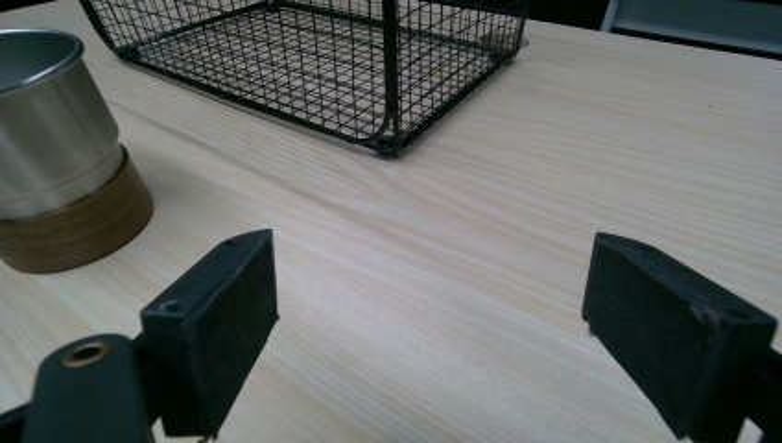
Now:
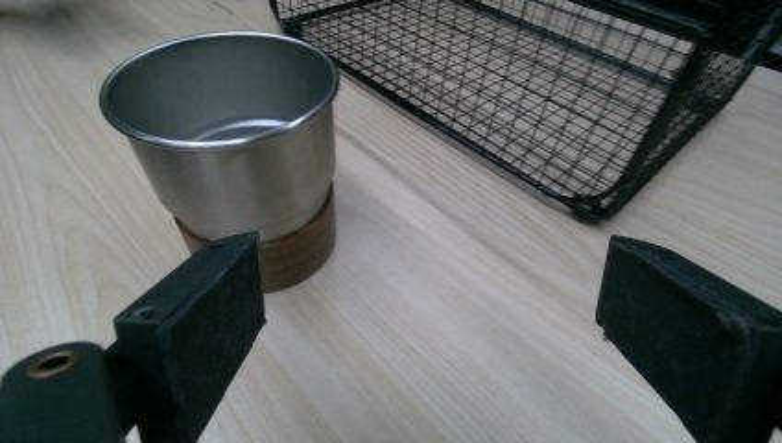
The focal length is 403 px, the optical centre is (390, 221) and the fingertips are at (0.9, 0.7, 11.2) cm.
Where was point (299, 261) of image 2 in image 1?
[99, 229]
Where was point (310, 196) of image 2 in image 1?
[89, 156]
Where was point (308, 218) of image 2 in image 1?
[100, 183]
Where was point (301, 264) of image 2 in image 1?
[104, 233]
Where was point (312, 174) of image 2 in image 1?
[79, 132]
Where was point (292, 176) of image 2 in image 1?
[55, 132]
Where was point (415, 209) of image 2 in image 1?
[233, 176]
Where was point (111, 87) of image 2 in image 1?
out of view
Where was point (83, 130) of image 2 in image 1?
out of view
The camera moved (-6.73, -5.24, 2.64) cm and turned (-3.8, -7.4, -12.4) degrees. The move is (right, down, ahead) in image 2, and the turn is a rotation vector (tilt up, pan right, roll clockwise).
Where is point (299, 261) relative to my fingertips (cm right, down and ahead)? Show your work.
Same point in image 1: (99, 229)
Lens distortion: small
Corrected for the turn = (99, 229) rotated by (3.8, 7.4, 12.4) degrees = (177, 150)
Disparity in x = 177 - 299 = -122 px
Pixels from centre = 177 - 390 = -213 px
Depth = (focal length * move right - pixels from centre * move ahead) / disparity = (403 * (-6.73) - (-213) * 2.64) / (-122) = (-2712.19 - (-562.32)) / (-122) = -2149.87 / (-122) = 17.6 cm
Right of the camera = (x - centre x) * depth / focal length = (299 - 390) * 17.6 / 403 = -4.0 cm
Down from the camera = (y - centre y) * depth / focal length = (261 - 221) * 17.6 / 403 = 1.7 cm
Offset = (right, down, depth) - fingertips = (-4.0, 1.7, 17.6) - (0.9, 0.7, 11.2) = (-4.9, 1.0, 6.4) cm
Between the fingers? no
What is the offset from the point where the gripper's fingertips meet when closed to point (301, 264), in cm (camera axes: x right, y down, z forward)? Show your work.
Same point in image 1: (104, 233)
Lens distortion: small
Corrected for the turn = (104, 233) rotated by (3.8, 7.4, 12.4) degrees = (181, 155)
Disparity in x = 181 - 301 = -120 px
Pixels from centre = 181 - 390 = -209 px
Depth = (focal length * move right - pixels from centre * move ahead) / disparity = (403 * (-6.73) - (-209) * 2.64) / (-120) = (-2712.19 - (-551.76)) / (-120) = -2160.43 / (-120) = 18.0 cm
Right of the camera = (x - centre x) * depth / focal length = (301 - 390) * 18.0 / 403 = -4.0 cm
Down from the camera = (y - centre y) * depth / focal length = (264 - 221) * 18.0 / 403 = 1.9 cm
Offset = (right, down, depth) - fingertips = (-4.0, 1.9, 18.0) - (0.9, 0.7, 11.2) = (-4.9, 1.2, 6.8) cm
Between the fingers? no
